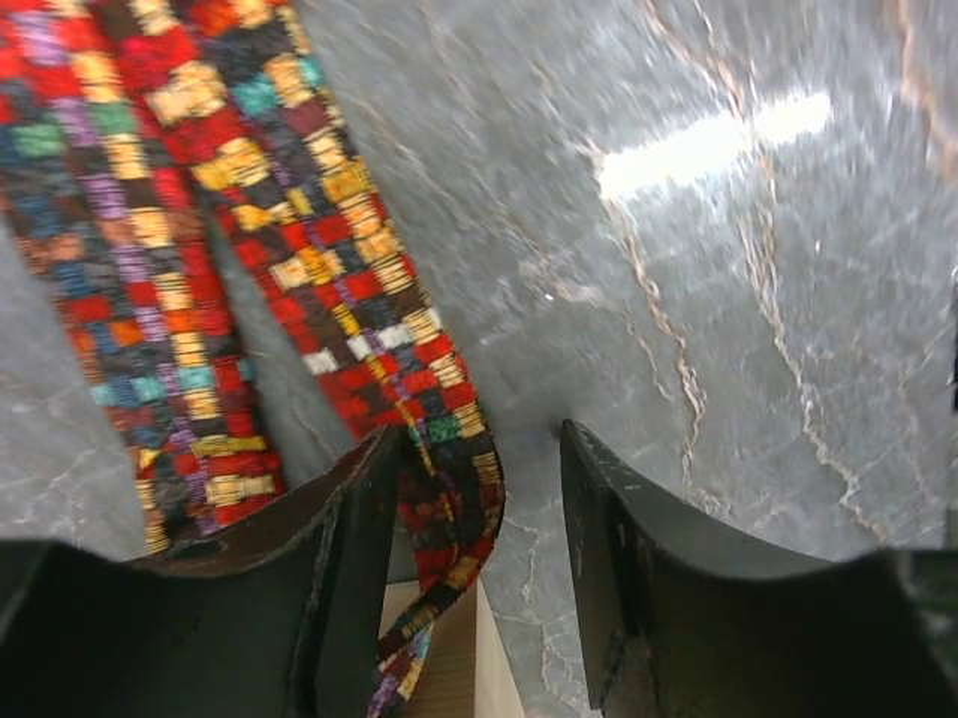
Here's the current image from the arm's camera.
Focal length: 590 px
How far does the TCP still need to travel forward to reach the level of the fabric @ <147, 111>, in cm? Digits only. 3.1
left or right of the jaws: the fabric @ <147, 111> left
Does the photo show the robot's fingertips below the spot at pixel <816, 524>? no
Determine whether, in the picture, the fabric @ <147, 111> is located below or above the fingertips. above
